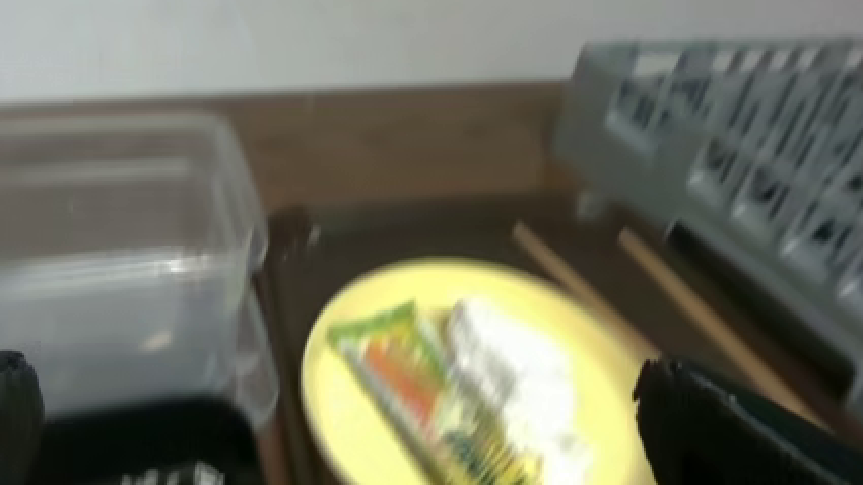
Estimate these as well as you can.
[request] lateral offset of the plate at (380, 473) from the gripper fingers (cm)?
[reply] right: 2.0 cm
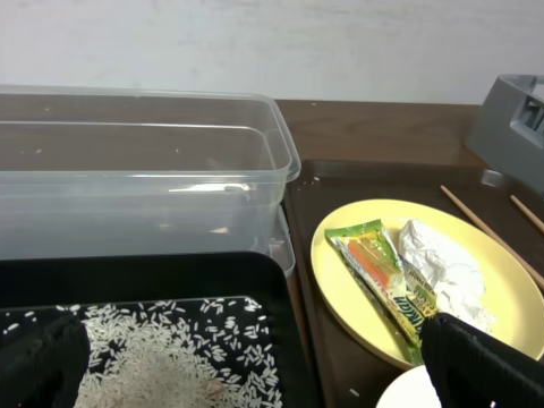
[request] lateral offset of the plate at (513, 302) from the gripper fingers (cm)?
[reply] right: 21.5 cm
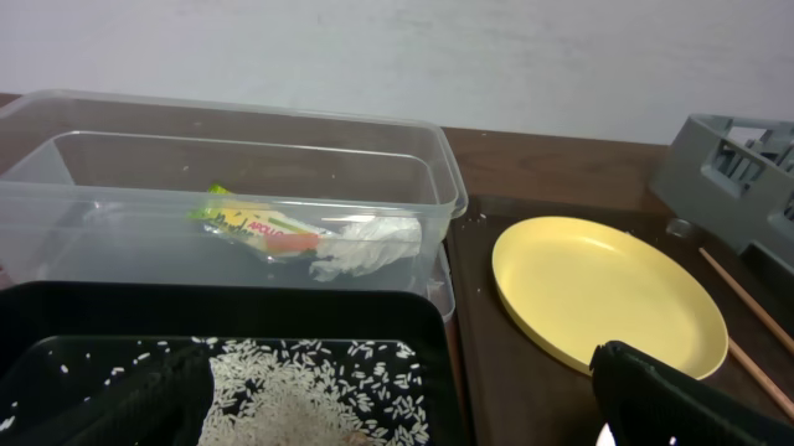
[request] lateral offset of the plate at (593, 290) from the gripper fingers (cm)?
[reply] right: 17.0 cm
